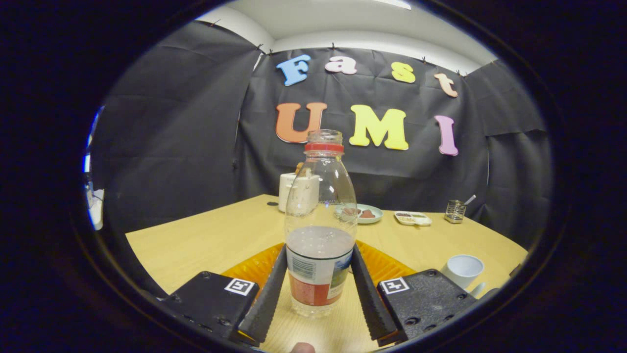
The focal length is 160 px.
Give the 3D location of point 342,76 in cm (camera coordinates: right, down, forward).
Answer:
(15.5, -78.7, 81.5)

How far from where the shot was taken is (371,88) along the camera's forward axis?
0.80 metres

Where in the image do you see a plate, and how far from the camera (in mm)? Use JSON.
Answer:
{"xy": [364, 213], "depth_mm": 603}

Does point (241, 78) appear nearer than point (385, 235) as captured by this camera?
No

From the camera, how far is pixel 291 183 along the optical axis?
0.56 metres

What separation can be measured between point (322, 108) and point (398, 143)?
1.601 ft

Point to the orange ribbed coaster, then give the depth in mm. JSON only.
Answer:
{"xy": [245, 267], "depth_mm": 90}

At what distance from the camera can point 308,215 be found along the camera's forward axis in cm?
10.5

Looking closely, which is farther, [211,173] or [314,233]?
[211,173]

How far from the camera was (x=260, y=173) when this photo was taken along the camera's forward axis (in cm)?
88.0

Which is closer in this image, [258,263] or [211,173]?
[258,263]

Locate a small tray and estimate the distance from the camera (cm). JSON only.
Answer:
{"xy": [413, 217], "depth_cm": 57.0}

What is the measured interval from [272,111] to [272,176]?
1.509 feet

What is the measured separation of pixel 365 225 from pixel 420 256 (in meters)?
0.25

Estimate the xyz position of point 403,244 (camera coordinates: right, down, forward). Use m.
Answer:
(0.245, 0.202, 0.382)

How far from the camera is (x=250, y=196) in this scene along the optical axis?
89.0 cm

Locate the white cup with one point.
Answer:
(463,269)

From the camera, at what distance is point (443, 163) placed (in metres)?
0.76

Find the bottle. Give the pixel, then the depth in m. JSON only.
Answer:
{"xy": [320, 210], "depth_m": 0.104}

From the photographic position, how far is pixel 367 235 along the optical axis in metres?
0.45

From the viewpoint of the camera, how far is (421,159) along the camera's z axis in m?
0.78

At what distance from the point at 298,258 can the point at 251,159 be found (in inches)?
35.20

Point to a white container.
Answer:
[293,190]
